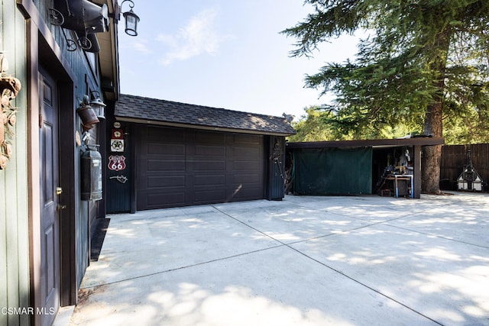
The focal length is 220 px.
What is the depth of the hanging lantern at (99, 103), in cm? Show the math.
Opposite edges: (90, 92), (105, 117)
Physical size: about 35.6 cm
Size in the image = sqrt((105 - 90)^2 + (117 - 92)^2) = 29 px
Depth = focal length * physical size / size in the image = 220 * 35.6 / 29 = 270.1 cm
